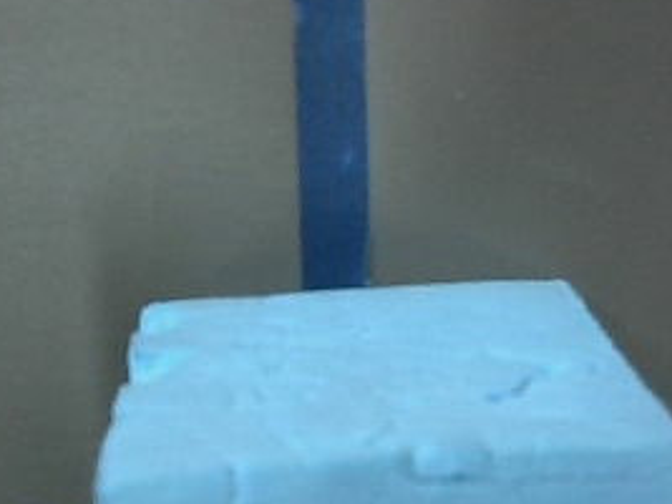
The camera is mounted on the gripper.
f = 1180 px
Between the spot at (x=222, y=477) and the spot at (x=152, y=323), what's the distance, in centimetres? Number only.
3
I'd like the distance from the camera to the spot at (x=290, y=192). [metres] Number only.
0.18
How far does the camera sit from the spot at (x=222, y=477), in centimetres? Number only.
13
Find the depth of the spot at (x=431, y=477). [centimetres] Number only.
13
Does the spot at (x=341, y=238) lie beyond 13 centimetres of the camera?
Yes.
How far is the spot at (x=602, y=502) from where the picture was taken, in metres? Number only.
0.13
